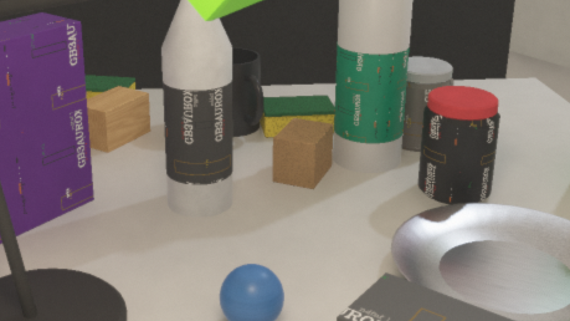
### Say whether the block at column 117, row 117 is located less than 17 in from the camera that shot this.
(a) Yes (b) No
b

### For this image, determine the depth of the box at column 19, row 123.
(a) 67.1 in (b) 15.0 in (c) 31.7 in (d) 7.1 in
c

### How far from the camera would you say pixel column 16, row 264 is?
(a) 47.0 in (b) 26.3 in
b

